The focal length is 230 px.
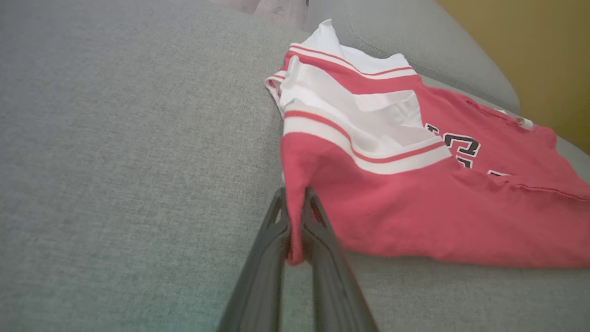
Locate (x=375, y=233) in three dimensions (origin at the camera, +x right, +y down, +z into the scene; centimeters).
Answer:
(4.8, 3.4, 13.2)

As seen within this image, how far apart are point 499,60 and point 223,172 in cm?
100.0

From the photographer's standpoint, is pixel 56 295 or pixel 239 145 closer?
pixel 56 295

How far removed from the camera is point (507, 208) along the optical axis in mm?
185

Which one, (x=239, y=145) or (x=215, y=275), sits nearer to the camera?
(x=215, y=275)

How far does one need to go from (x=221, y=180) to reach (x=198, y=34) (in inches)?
6.69

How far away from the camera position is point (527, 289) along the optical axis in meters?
0.160

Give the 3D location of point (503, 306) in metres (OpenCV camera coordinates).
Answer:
(0.145, 0.091, 0.148)

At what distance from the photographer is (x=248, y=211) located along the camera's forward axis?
0.429 feet

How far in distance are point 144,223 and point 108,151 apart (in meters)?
0.051

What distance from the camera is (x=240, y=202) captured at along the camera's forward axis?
0.434 ft

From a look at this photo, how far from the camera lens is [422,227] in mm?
143

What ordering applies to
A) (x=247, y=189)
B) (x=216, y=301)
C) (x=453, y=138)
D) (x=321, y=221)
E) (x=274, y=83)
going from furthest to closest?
(x=453, y=138)
(x=274, y=83)
(x=247, y=189)
(x=216, y=301)
(x=321, y=221)

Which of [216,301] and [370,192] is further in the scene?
[370,192]

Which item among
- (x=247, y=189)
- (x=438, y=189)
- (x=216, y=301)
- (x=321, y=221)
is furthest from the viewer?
(x=438, y=189)

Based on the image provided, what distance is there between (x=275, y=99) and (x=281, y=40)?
0.116 meters

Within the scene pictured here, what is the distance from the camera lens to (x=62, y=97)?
0.137 metres

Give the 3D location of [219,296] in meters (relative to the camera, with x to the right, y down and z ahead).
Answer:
(-0.036, 0.058, 0.107)

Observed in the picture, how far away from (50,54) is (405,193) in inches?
10.79

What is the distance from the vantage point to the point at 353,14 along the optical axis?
1.730 ft

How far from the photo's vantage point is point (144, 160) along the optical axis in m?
0.129

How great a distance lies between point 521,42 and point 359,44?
0.608 m

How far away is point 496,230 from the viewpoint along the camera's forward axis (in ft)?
0.530
